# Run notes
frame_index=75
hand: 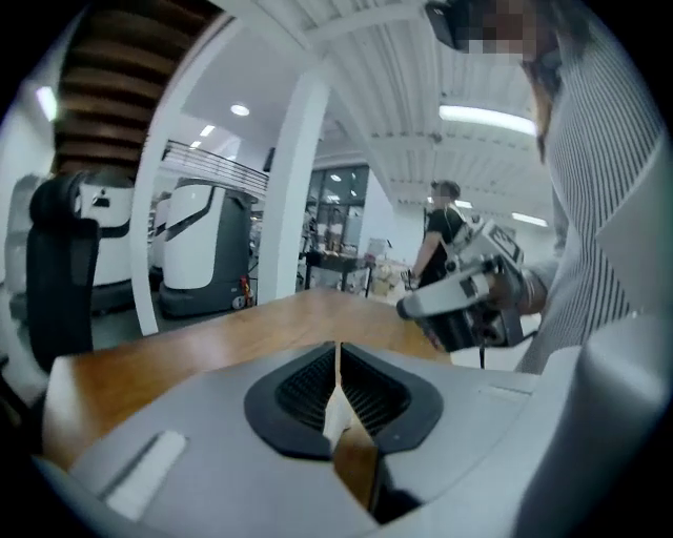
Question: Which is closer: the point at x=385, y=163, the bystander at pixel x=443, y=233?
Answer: the bystander at pixel x=443, y=233

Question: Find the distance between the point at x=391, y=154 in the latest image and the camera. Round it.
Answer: around 2.5 m

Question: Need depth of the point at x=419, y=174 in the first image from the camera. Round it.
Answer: around 3.0 m

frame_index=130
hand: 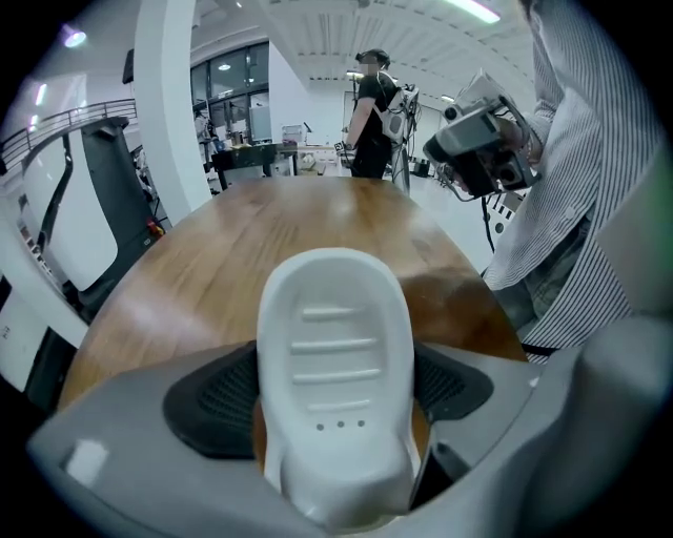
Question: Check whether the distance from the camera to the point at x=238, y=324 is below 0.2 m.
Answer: yes

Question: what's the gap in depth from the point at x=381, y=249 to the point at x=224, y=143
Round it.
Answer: around 0.6 m

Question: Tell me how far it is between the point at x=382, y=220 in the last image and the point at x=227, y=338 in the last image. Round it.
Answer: around 0.3 m

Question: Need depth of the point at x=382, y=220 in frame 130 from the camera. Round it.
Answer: around 0.3 m

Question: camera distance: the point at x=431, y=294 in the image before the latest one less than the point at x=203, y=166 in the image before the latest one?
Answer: yes

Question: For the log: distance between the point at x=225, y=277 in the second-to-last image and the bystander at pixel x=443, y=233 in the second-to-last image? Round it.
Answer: around 1.6 m

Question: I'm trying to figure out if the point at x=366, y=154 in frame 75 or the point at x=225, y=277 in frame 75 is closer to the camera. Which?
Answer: the point at x=225, y=277 in frame 75

